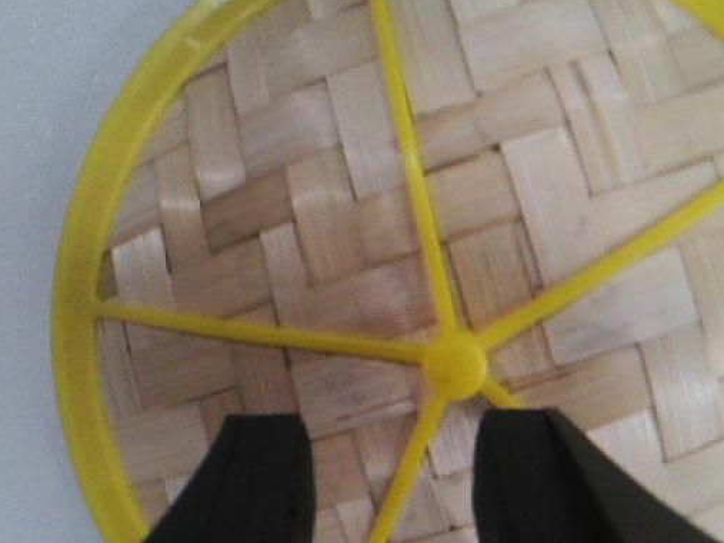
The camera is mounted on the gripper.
I want to know how far the point at (x=366, y=357) is from the camera. (Unit: cm) Reply in plain English.
Answer: About 16.3 cm from the camera.
Guess how far the point at (x=326, y=407) is from the lens. (Unit: cm) Reply in plain English.
Answer: Roughly 16.7 cm.
Please report the distance between the lens and the point at (x=689, y=422). (Unit: cm) Reply in plain English.
Answer: 16.1 cm, roughly.
distance from camera to the point at (x=326, y=159) (cm)? Reply in plain English.
Answer: That's 17.1 cm.
